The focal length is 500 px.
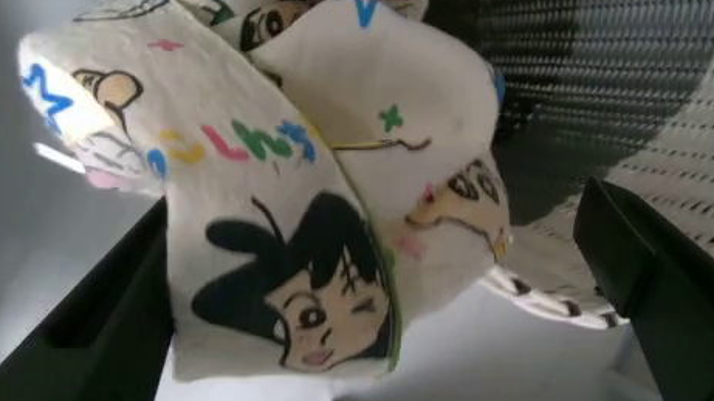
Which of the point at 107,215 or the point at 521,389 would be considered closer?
the point at 107,215

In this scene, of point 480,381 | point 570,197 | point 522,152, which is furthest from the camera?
point 480,381

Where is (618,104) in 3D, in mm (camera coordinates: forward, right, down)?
(502, 263, -97)

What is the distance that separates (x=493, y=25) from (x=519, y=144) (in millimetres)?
167

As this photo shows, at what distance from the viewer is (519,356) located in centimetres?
87.9

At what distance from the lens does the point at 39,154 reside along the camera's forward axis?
0.53 meters

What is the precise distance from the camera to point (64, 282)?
1.867ft

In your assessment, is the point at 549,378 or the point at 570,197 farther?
the point at 549,378

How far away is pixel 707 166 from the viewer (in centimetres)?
38.1

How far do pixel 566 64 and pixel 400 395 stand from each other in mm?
541

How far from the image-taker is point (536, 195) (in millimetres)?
445

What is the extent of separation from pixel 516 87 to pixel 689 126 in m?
0.21

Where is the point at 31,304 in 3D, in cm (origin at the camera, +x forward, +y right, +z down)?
(56.2, -37.1, 11.8)

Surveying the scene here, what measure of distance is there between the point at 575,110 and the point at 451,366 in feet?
1.55

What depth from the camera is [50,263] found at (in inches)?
22.00

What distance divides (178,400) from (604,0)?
699 mm

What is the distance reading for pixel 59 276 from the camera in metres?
0.56

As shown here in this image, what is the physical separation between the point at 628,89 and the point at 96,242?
59.8 centimetres

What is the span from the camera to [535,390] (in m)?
0.92

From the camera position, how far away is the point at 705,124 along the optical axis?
0.42 meters

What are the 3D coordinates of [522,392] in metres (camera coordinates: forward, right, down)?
(0.901, 0.301, 0.349)

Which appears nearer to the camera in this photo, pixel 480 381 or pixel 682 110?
pixel 682 110

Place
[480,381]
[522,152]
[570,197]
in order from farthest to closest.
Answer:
1. [480,381]
2. [522,152]
3. [570,197]
